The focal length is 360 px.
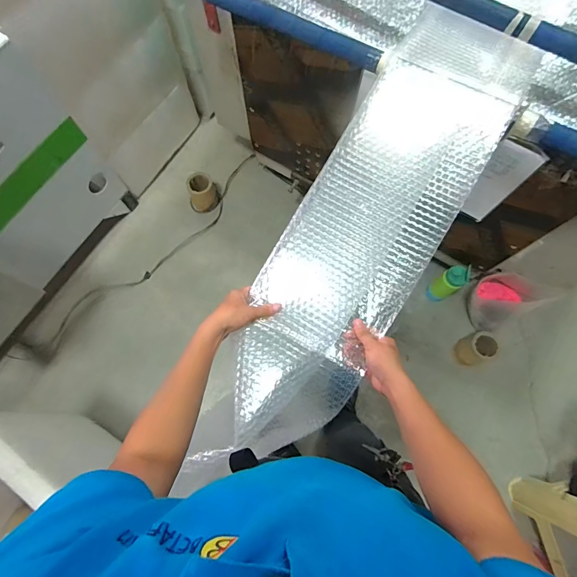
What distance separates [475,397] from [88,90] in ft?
5.408

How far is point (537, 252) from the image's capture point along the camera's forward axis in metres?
1.031

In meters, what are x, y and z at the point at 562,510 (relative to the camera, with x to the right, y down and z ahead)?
(0.781, 0.634, 1.034)

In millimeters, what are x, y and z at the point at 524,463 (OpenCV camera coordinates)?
(818, 609, 1258)

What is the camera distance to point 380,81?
0.628 meters

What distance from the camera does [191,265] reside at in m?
1.473

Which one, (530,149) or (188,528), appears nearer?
(188,528)

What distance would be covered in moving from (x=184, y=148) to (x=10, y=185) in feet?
2.364

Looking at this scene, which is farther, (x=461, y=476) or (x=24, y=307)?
(x=24, y=307)

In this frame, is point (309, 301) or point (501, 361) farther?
point (501, 361)

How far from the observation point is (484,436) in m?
1.319

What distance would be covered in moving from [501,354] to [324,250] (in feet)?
3.507

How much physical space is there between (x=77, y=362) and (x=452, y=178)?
4.456 ft

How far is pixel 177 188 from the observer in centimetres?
151.9

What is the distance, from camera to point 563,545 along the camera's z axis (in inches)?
46.73

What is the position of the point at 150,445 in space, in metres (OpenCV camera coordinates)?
(-0.157, 0.178, 0.411)

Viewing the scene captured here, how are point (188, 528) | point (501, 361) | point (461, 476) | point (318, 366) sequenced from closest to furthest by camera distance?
point (188, 528)
point (461, 476)
point (318, 366)
point (501, 361)

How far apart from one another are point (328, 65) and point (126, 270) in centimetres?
104.6

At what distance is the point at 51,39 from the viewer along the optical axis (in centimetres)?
93.1

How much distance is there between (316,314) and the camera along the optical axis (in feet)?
1.910

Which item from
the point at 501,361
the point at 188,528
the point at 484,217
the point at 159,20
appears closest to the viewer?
the point at 188,528

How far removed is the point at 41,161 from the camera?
1.063 meters

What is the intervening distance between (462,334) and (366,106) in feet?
3.366
